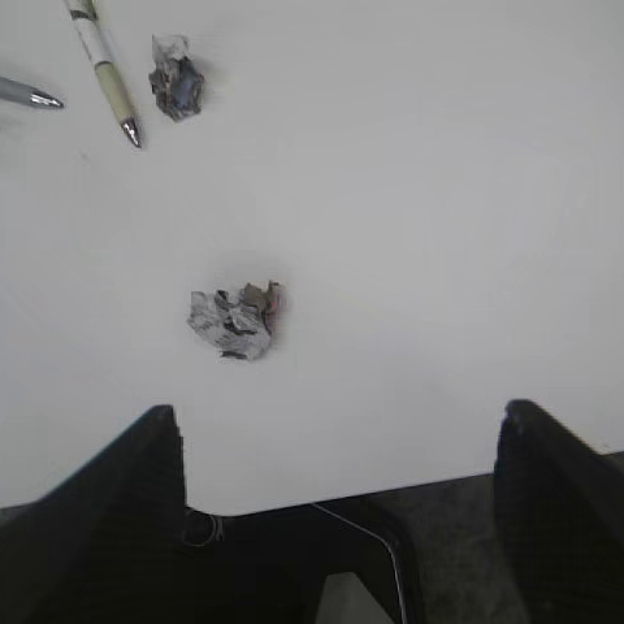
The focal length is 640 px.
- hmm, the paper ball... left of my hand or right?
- Left.
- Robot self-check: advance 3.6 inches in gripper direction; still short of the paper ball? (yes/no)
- Yes.
